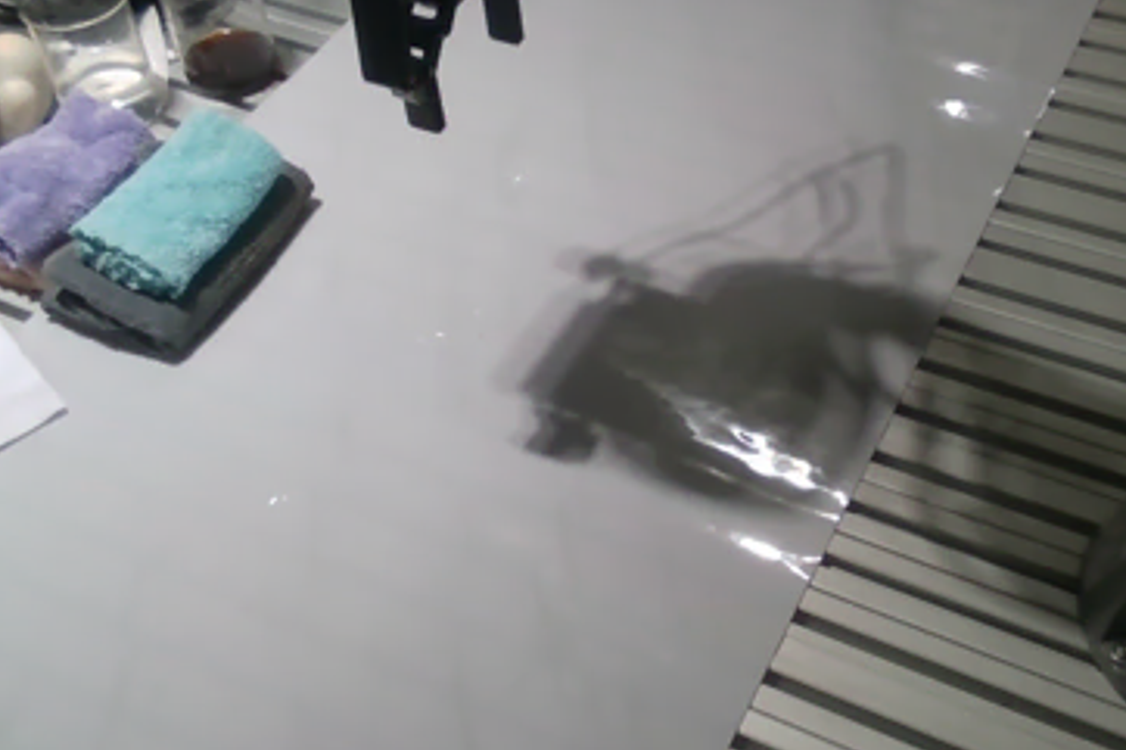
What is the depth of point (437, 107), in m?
0.80
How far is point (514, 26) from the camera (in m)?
0.85
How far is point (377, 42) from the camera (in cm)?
74.4
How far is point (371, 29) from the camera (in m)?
0.74
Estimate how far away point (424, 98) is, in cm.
79.0
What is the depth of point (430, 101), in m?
0.79
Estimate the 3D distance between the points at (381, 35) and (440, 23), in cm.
3.7
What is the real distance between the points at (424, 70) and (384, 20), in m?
0.04
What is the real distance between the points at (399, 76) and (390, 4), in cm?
4.1
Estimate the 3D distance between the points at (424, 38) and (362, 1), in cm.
4.6
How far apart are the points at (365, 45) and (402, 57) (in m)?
0.02
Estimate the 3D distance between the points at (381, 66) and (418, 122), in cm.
4.6
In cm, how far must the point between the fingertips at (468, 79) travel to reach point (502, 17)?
4.5
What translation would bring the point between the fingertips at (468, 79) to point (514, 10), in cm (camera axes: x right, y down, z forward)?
2.7, -4.1, 0.3
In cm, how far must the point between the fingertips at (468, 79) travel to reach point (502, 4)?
4.9
